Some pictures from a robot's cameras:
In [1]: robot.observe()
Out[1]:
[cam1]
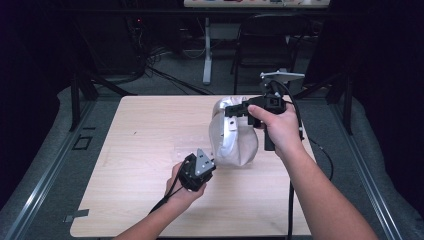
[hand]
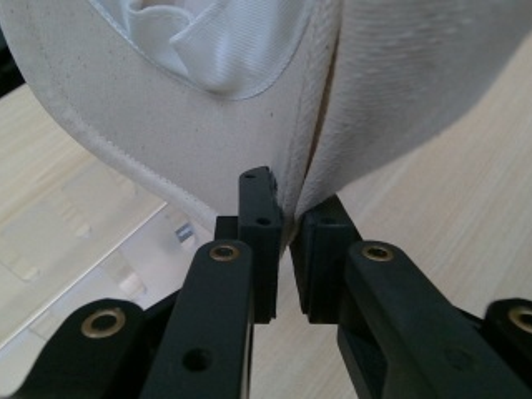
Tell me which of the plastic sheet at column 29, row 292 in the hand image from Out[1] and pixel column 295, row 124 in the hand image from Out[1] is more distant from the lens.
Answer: the plastic sheet at column 29, row 292 in the hand image from Out[1]
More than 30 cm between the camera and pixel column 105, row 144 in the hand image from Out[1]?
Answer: no
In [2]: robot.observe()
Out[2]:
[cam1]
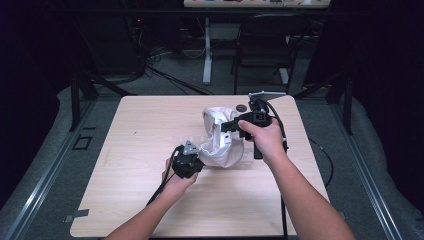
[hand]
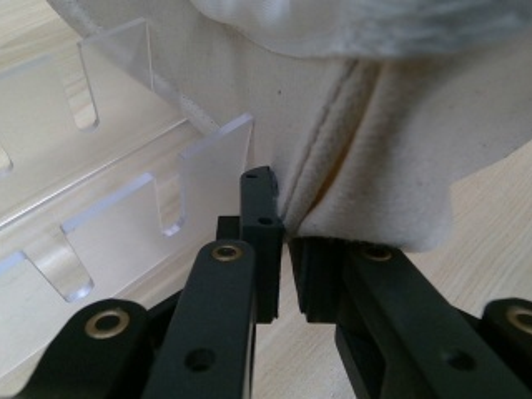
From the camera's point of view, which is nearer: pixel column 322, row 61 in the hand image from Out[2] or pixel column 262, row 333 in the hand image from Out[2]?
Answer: pixel column 322, row 61 in the hand image from Out[2]
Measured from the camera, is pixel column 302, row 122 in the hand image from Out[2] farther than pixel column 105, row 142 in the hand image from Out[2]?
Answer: no
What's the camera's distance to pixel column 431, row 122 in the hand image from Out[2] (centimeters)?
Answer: around 6.3 cm
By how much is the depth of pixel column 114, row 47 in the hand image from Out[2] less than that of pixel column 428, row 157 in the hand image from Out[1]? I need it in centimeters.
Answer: 12.1 cm
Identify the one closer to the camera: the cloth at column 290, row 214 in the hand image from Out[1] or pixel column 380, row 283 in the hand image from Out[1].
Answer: pixel column 380, row 283 in the hand image from Out[1]
